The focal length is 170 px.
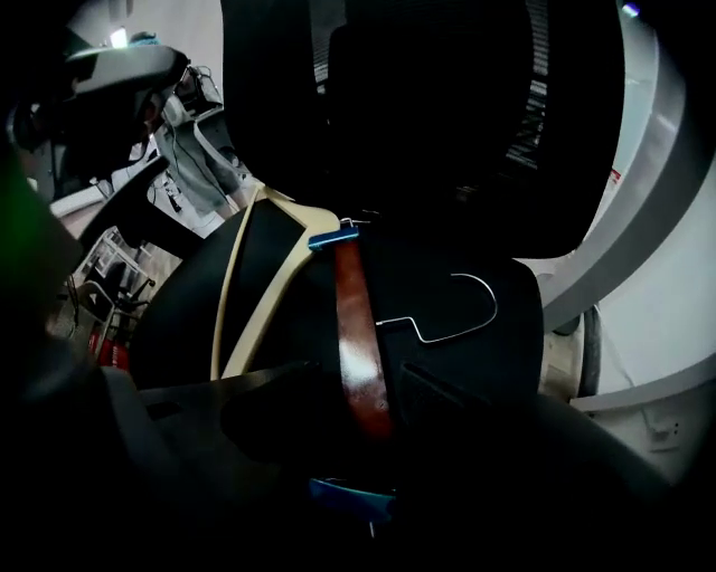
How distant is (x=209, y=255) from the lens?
219 millimetres

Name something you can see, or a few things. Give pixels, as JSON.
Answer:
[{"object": "red-brown hanger", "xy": [359, 346]}]

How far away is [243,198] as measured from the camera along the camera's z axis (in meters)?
1.023

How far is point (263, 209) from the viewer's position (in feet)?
0.891

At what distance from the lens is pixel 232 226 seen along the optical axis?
0.253 m
